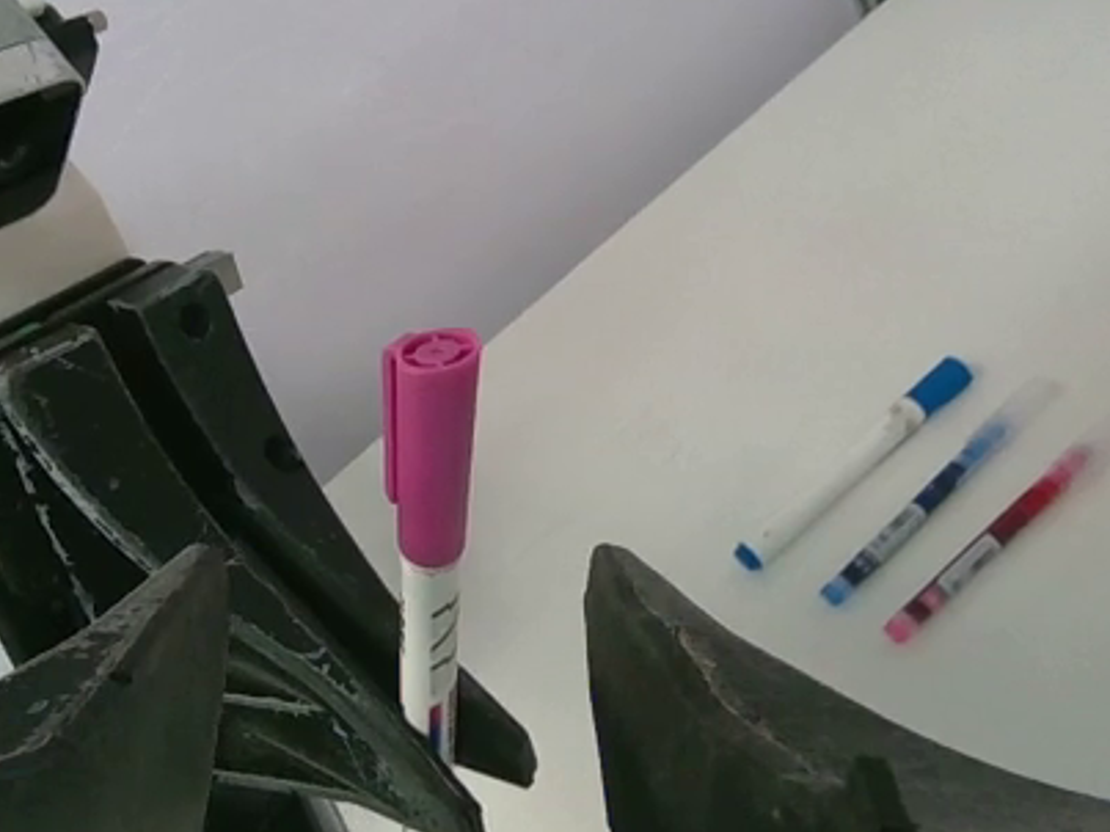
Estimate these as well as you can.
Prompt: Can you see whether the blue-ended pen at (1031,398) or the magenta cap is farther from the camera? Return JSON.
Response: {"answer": "blue-ended pen"}

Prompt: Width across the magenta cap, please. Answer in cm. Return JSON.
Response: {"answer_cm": 1.3}

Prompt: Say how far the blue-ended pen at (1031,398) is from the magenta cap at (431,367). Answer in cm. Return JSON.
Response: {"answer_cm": 44.5}

